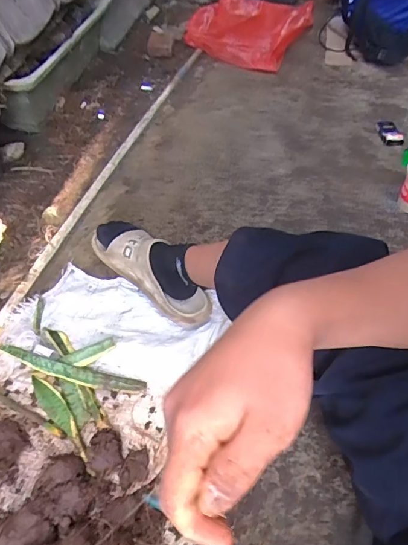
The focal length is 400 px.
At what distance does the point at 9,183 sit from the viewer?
98.5 centimetres

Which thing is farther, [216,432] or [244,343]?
[244,343]

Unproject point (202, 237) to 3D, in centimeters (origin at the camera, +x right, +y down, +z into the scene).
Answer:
(-0.3, -8.1, 93.3)

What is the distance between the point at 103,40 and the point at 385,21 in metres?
0.952

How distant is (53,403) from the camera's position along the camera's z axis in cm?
68.2

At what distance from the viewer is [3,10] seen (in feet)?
2.422

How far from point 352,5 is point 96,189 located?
983 mm

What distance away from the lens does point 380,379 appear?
39.3 cm

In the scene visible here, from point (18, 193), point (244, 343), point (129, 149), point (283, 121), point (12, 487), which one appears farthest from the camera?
point (283, 121)

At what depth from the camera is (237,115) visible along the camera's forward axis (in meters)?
1.212

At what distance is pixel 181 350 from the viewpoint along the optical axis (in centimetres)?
73.2

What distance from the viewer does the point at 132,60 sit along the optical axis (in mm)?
1266

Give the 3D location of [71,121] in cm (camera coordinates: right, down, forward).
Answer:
(-35.1, -40.2, 109.8)

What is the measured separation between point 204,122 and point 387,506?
1.038 meters

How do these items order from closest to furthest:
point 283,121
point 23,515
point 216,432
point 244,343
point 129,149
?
point 216,432 < point 244,343 < point 23,515 < point 129,149 < point 283,121

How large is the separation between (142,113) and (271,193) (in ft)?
1.494

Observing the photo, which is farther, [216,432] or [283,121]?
[283,121]

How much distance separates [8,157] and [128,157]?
0.286 meters

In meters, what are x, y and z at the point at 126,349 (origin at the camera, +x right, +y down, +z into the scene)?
(-0.141, 0.141, 0.735)

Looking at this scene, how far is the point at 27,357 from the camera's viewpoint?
2.303 ft

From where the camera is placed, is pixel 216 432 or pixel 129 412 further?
pixel 129 412

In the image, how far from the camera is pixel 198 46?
4.425 ft

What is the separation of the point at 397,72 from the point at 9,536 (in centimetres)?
168.9
